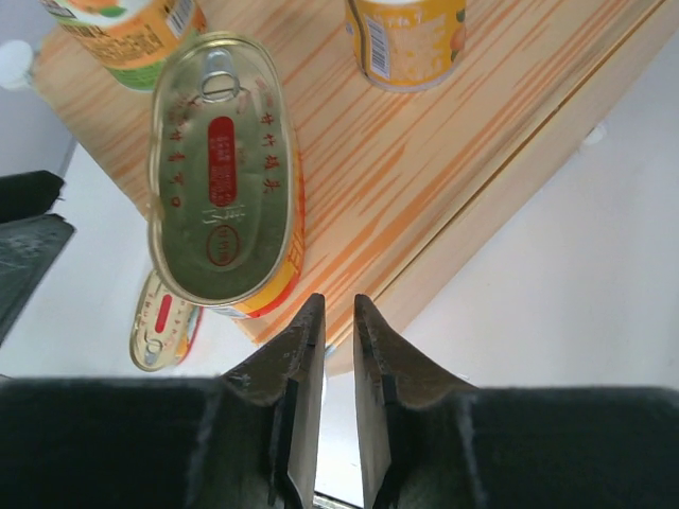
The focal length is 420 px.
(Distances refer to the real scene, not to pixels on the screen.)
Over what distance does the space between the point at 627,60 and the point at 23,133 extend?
78.1 centimetres

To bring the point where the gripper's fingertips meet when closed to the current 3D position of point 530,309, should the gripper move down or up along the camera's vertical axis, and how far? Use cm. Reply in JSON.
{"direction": "down", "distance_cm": 4.9}

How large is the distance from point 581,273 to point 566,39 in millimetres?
341

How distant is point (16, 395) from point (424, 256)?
19.2 centimetres

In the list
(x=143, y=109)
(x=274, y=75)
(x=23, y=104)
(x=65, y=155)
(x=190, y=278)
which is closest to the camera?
(x=190, y=278)

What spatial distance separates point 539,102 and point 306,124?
0.13 m

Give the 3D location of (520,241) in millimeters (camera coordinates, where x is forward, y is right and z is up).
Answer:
(510, 219, 16)

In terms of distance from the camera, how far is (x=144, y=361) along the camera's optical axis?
0.52 metres

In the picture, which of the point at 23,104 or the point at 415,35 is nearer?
the point at 415,35

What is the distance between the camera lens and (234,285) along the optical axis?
0.589 ft

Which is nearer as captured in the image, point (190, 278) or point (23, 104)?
point (190, 278)

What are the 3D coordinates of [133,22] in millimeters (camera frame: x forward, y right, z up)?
(221, -113, 125)

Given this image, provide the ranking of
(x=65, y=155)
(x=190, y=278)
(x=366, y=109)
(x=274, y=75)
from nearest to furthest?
1. (x=190, y=278)
2. (x=274, y=75)
3. (x=366, y=109)
4. (x=65, y=155)

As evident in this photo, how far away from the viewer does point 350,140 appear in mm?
236

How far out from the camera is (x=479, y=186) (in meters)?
0.21

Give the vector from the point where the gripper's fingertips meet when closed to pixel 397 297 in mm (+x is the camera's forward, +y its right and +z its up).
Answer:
(83, 32, -7)

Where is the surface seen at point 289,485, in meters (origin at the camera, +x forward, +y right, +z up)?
(0.068, -0.009, -0.038)

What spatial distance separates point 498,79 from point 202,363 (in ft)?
1.59

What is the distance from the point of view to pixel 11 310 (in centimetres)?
17.8

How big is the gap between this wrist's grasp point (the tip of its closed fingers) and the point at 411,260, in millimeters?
71

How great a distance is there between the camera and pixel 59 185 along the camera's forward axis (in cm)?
23.8

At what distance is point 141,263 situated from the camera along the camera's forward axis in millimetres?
596

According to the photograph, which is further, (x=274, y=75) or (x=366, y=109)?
(x=366, y=109)

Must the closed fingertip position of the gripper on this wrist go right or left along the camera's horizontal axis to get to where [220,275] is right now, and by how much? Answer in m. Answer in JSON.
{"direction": "left", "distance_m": 0.052}

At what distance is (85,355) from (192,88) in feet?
1.71

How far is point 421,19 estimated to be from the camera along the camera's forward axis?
18.7 cm

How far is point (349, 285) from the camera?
212 mm
